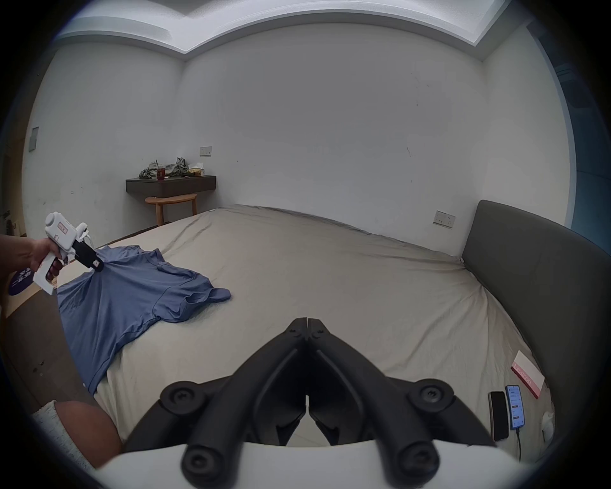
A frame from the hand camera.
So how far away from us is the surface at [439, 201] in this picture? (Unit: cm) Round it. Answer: 105 cm
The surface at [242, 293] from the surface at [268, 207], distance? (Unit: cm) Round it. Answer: 109 cm
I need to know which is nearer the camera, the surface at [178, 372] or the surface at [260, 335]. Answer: The surface at [178, 372]
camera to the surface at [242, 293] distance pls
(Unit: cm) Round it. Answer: 50 cm
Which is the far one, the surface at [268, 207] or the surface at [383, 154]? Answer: The surface at [268, 207]
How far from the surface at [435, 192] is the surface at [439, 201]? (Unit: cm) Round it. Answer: 7 cm
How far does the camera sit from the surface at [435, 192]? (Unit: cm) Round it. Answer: 104 cm
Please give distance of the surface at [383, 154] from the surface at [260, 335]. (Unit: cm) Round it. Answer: 127 cm
